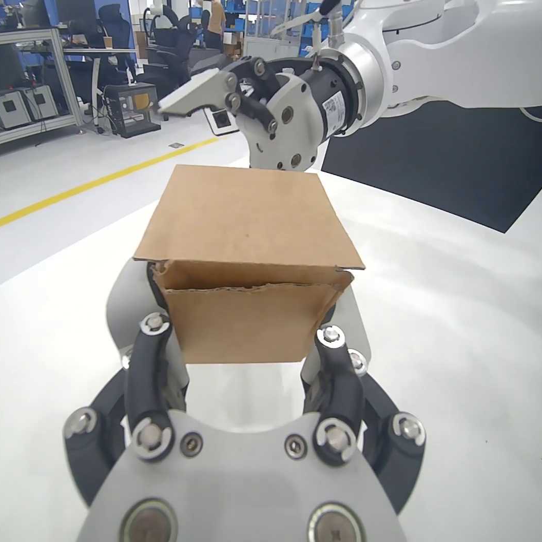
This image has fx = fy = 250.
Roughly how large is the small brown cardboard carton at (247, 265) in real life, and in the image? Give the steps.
Physical size ≈ 10.9 cm
Edges: (244, 362), (252, 169)
Apparent size = √((252 - 244)² + (362 - 169)²) = 193 px
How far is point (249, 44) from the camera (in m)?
4.807
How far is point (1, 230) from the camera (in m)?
1.334
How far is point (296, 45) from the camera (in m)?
5.005
